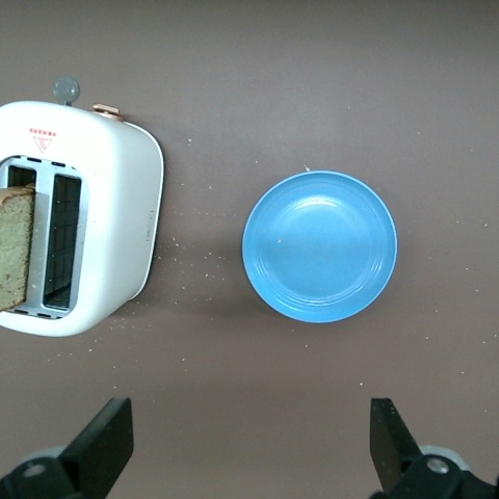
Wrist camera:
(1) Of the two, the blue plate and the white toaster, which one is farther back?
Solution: The blue plate.
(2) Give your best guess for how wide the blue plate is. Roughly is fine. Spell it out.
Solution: Twenty centimetres.
